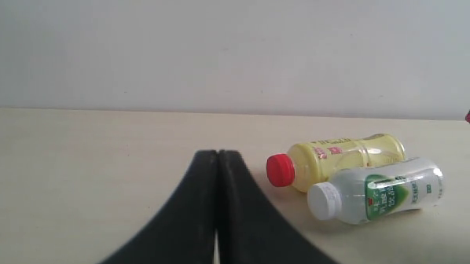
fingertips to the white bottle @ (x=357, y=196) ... 0.367 metres
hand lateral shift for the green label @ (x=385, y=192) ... 0.191 metres right
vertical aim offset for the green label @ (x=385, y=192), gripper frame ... 0.209 metres down
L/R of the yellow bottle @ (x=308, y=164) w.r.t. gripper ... right
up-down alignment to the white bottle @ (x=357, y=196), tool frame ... 0.207 metres down
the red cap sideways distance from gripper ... 0.078 metres right
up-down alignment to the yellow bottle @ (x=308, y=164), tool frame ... 0.204 metres down
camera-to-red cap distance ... 0.491 metres
